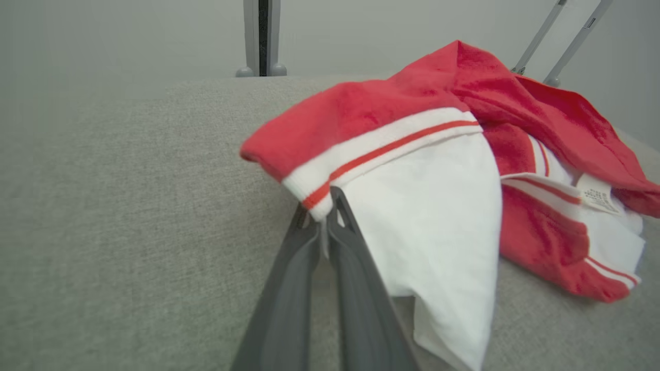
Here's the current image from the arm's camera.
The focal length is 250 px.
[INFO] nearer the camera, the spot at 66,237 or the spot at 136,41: spot at 66,237
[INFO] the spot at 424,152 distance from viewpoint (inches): 5.5
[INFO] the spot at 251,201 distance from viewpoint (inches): 5.7
